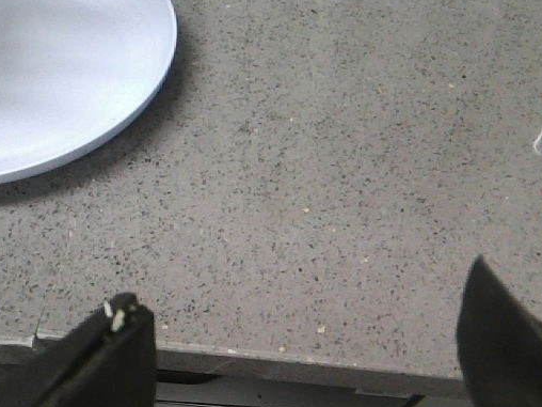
<question>For a straight-on approach to the plate at (66, 27), what lateral and vertical repositioning does the gripper need first? A rough figure will do.</question>
<answer>Roughly 0.17m left and 0.04m up.</answer>
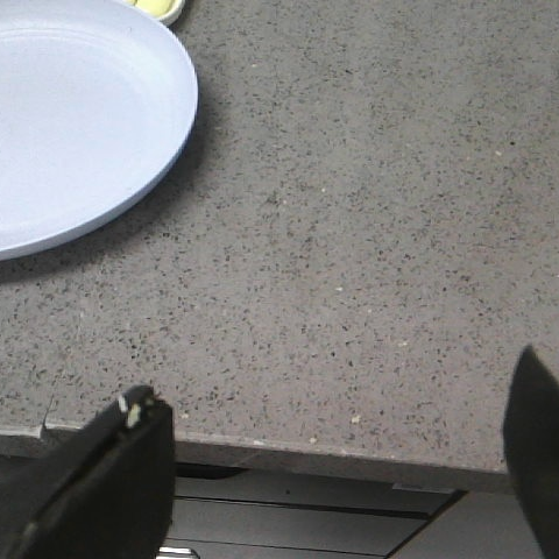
<question>For a straight-on approach to the plate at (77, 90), what lateral and vertical repositioning does the gripper need first? A rough figure will do.</question>
<answer>Roughly 0.17m left and 0.05m up.</answer>
